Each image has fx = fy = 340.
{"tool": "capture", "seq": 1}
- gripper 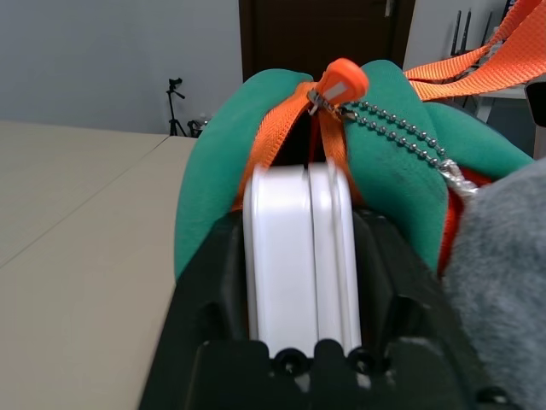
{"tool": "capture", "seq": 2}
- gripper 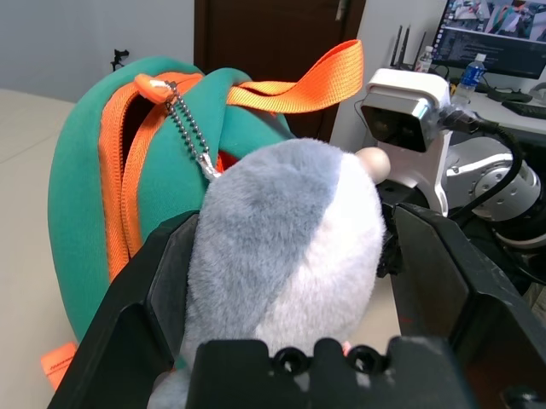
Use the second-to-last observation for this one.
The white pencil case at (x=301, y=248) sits ninety-three millimetres from the camera.
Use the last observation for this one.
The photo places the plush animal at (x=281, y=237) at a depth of ninety-seven millimetres.
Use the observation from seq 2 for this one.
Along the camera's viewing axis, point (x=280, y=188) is ninety-nine millimetres out.
